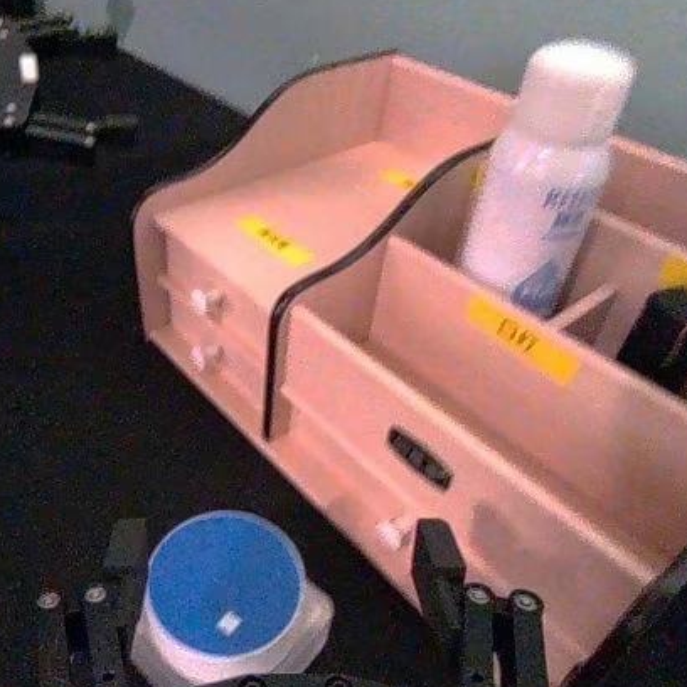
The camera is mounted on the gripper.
Operator: How wide do my fingers need to spread to hold the bottle near (548, 169)?
(A) 4 cm
(B) 7 cm
Robot: (A) 4 cm
Operator: What's the physical length of the bottle near (548, 169)?
(A) 10 cm
(B) 6 cm
Robot: (A) 10 cm
Operator: Am I right that the lid near (578, 81) is wider than 5 cm?
(A) No
(B) Yes
Robot: (A) No
Operator: Find the distance between the lid near (578, 81) and the camera.
(A) 13 cm
(B) 22 cm
Robot: (B) 22 cm
